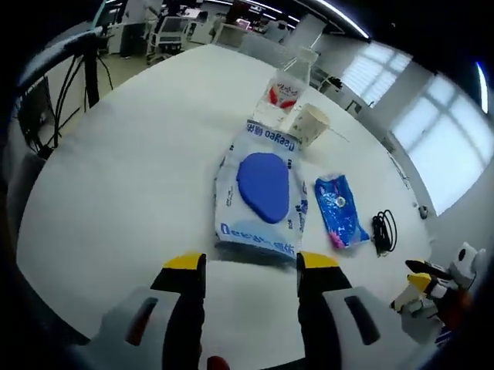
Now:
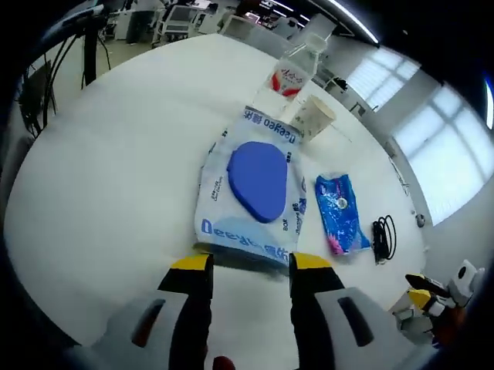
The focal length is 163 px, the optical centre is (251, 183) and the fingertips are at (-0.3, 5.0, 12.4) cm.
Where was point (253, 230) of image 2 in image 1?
[263, 229]
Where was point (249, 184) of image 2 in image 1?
[257, 191]
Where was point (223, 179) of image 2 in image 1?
[234, 188]
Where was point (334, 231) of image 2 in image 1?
[335, 227]
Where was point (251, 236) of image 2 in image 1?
[262, 235]
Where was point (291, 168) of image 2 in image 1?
[292, 173]
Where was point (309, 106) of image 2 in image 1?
[305, 116]
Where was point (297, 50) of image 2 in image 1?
[290, 65]
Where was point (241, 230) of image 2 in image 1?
[253, 230]
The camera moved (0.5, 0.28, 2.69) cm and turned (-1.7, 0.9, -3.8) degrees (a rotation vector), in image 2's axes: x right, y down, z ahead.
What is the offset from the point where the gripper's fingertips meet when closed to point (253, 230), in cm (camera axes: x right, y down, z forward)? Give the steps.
In image 1: (263, 229)
Lens distortion: small
With the camera's turn undone = (263, 229) rotated by (1.7, -0.9, 3.8) degrees = (257, 224)
Shift in y = 224 - 230 = -6 px, too small to triangulate
Depth ≈ 14.4 cm
Right of the camera = (x - centre x) * depth / focal length = (253 - 251) * 14.4 / 163 = 0.2 cm
Down from the camera = (y - centre y) * depth / focal length = (230 - 183) * 14.4 / 163 = 4.2 cm
Offset = (right, down, depth) - fingertips = (0.2, 4.2, 14.4) - (-0.3, 5.0, 12.4) = (0.5, -0.8, 2.0) cm
If I closed now, would that point be between the fingertips? no
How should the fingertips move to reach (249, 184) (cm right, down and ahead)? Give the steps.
In image 1: (257, 191)
Lens distortion: small
With the camera's turn undone = (257, 191) rotated by (1.7, -0.9, 3.8) degrees = (254, 186)
Shift in x = 254 - 249 = 5 px, too small to triangulate
Depth ≈ 16.9 cm
Right of the camera = (x - centre x) * depth / focal length = (249 - 251) * 16.9 / 163 = -0.2 cm
Down from the camera = (y - centre y) * depth / focal length = (184 - 183) * 16.9 / 163 = 0.1 cm
Offset = (right, down, depth) - fingertips = (-0.2, 0.1, 16.9) - (-0.3, 5.0, 12.4) = (0.1, -4.9, 4.5) cm
If I closed now, would that point be between the fingertips? no
